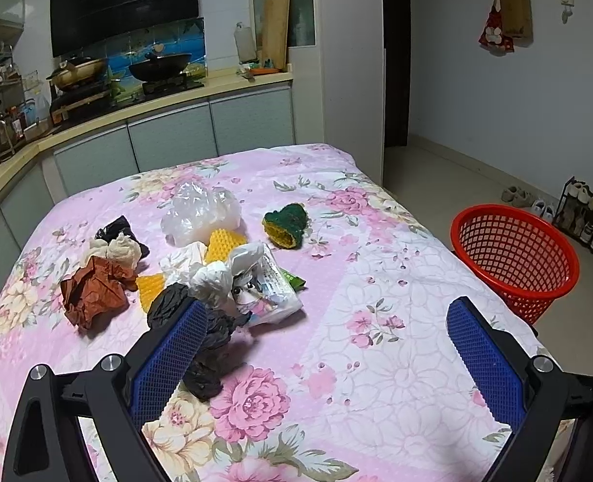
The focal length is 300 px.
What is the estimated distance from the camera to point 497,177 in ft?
5.847

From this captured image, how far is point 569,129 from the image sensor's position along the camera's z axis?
3.733ft

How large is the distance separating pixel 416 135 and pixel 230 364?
8.654 ft

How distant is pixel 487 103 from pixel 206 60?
6.184 feet

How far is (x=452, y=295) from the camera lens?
259mm

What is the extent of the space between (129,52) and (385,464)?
73.49 inches

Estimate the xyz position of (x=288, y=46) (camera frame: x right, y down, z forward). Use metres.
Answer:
(-0.055, -0.873, 1.153)

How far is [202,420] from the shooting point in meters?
0.190

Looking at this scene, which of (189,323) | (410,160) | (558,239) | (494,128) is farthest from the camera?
(410,160)

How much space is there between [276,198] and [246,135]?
93.8 centimetres

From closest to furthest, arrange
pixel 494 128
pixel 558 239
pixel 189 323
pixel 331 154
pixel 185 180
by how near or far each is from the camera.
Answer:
pixel 189 323 → pixel 558 239 → pixel 185 180 → pixel 331 154 → pixel 494 128

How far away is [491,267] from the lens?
44.8cm

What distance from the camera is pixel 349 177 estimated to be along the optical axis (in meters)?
0.480

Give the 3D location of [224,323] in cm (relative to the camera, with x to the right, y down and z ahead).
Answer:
(-5.5, 6.2, 21.6)

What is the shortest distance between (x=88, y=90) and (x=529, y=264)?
5.156ft

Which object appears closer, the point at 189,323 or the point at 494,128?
the point at 189,323

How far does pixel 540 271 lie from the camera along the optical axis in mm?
365

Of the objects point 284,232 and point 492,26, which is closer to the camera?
point 284,232

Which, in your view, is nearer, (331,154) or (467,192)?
(331,154)

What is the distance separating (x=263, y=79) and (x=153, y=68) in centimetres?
50.8

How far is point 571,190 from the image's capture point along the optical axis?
112.0cm

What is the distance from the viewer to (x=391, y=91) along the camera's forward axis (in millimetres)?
2143

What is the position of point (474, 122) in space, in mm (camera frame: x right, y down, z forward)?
(1308, -860, 1807)
